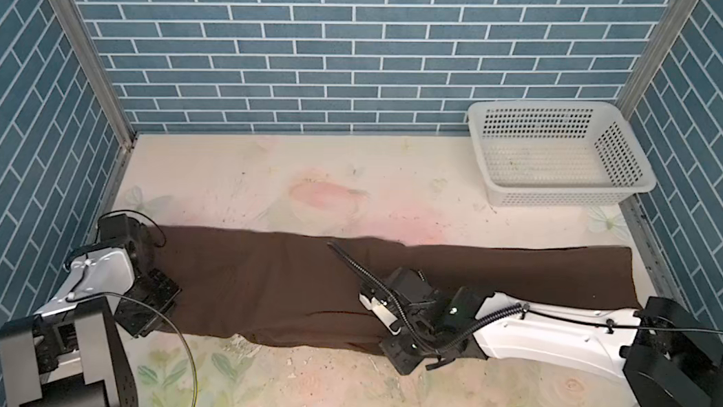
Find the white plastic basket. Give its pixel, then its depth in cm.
(553, 153), 120.2 cm
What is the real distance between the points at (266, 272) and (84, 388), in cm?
51.9
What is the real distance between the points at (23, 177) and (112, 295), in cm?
52.4
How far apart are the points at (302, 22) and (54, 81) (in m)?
0.49
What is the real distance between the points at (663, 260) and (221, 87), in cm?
103.7
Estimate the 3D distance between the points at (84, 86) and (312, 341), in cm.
73.0
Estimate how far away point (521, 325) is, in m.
0.56
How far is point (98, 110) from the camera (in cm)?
116.1
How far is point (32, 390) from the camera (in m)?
0.45
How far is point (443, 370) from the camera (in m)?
0.88
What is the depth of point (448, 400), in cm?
84.5
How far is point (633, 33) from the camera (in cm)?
106.0
